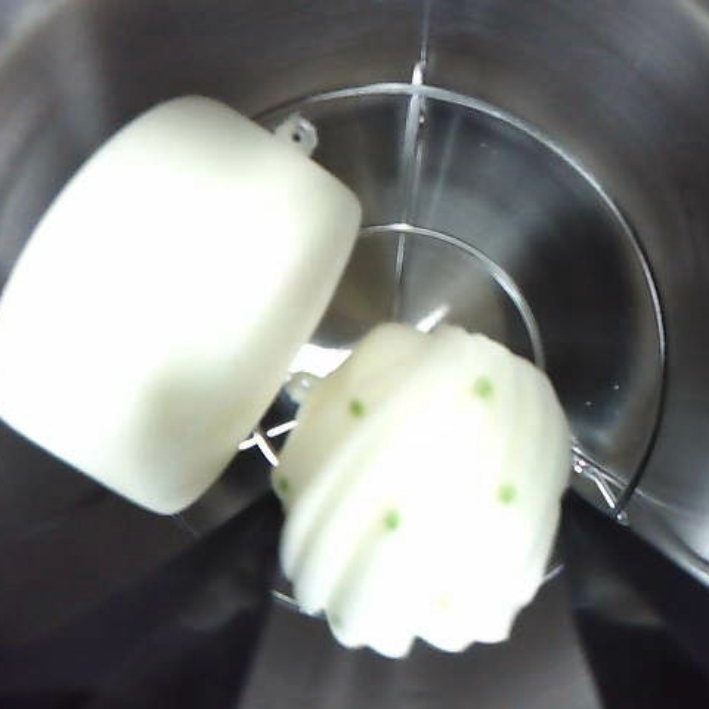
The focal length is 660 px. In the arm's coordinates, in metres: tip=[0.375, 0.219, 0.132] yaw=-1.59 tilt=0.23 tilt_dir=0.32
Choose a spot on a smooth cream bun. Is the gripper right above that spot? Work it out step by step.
Smooth cream bun: at (170, 297)
Going straight down, the gripper lands at: (423, 512)
Offset right in the image ≈ -0.033 m
Offset up in the image ≈ 0.040 m
Image right, in the arm's axes = (cos(yaw), sin(yaw)) = (cos(-1.59), sin(-1.59)) = (-0.019, -1.000)
Image up, in the arm's axes = (-sin(yaw), cos(yaw)) = (1.000, -0.019)
Move = offset right · image right + offset up · image up = -0.033 · (-0.019, -1.000) + 0.040 · (1.000, -0.019) = (0.041, 0.032) m
New position = tip + move = (0.375, 0.219) + (0.041, 0.032) = (0.416, 0.251) m
Length of the move = √(0.041² + 0.032²) = 0.052 m
Lined up (within 0.02 m)? 0.052 ≥ 0.02, so no
